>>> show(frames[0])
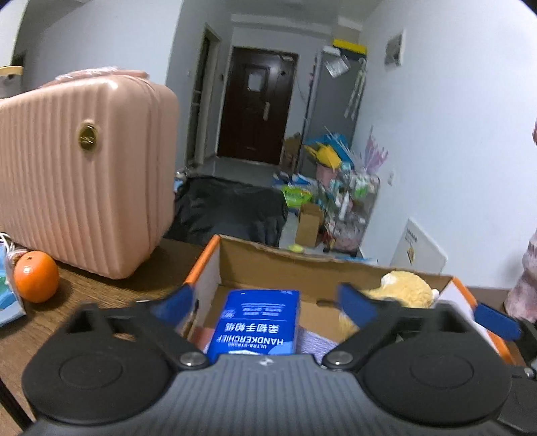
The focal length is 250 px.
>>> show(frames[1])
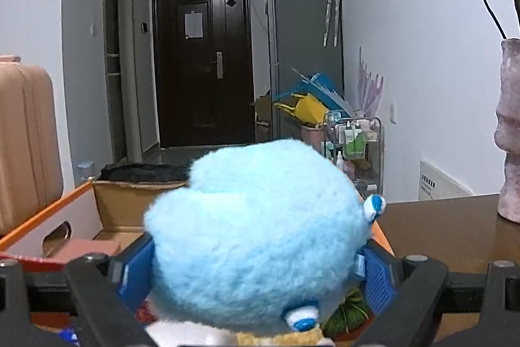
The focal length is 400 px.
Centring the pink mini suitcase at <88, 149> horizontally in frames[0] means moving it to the right.
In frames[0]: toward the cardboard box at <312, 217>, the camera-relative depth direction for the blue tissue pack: farther
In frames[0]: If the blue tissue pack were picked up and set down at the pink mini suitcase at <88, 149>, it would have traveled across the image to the left.
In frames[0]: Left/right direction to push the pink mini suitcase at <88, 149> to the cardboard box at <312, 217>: right.
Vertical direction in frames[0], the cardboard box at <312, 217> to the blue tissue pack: down.
